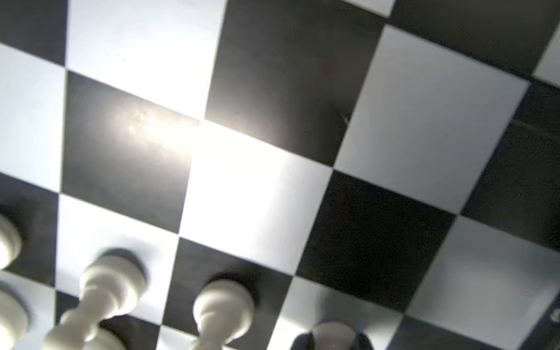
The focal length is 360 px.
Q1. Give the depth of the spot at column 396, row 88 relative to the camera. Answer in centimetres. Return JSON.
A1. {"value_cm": 7.3}

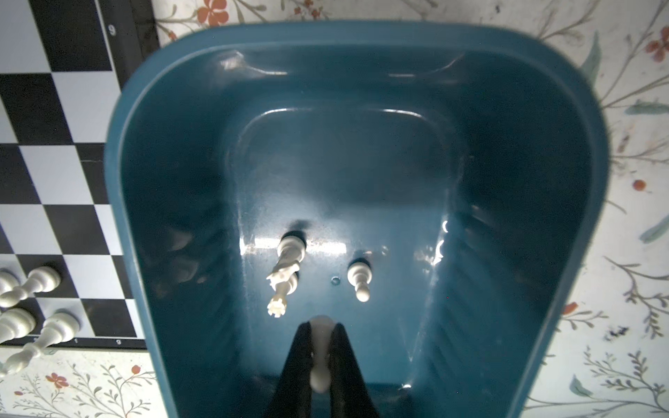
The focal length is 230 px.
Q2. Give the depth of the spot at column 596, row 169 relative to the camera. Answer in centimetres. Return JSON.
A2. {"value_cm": 7.1}

